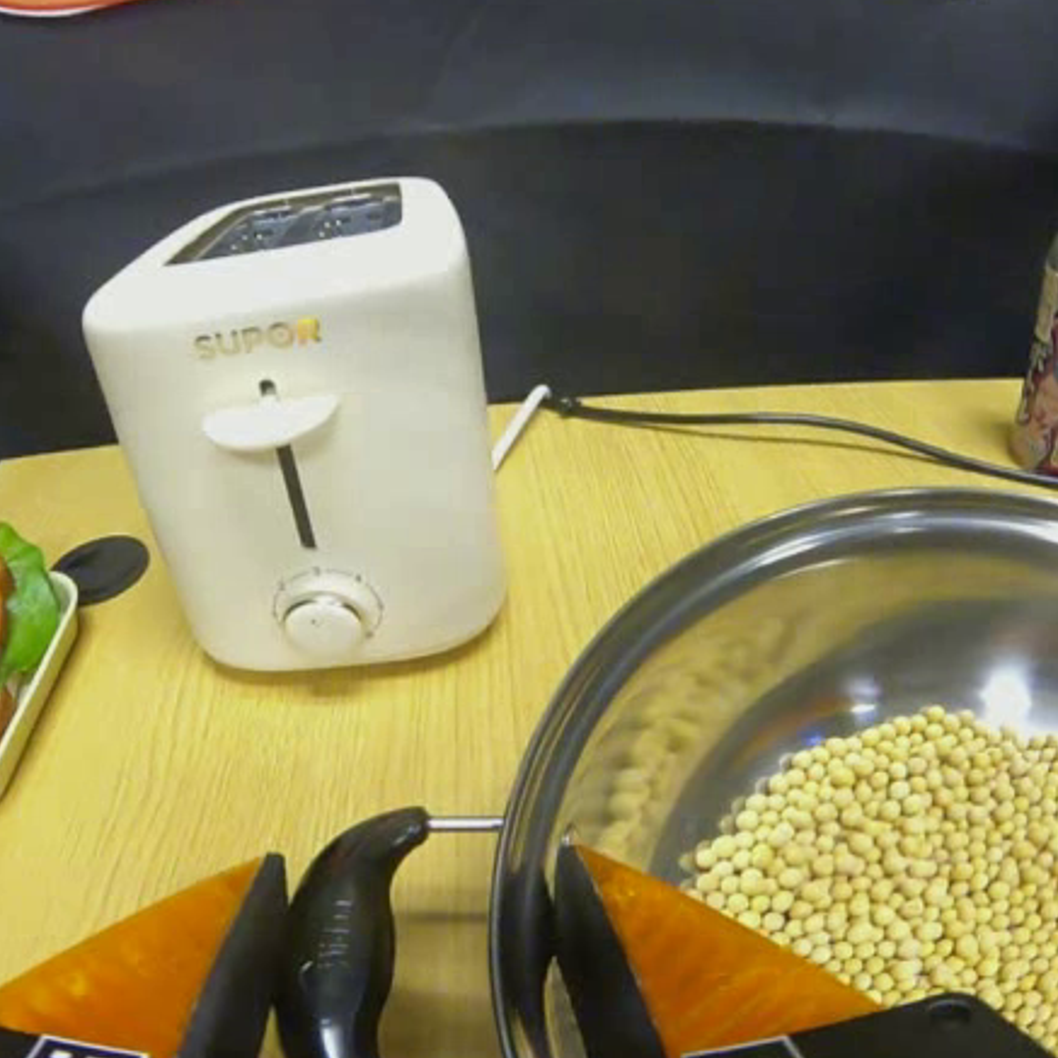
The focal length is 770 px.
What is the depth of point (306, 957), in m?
0.11
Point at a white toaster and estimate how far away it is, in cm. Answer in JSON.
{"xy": [282, 337], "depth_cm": 19.1}
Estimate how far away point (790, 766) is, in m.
0.20
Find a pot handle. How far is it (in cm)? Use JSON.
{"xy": [335, 984], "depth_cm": 10.9}
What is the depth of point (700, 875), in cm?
18.0
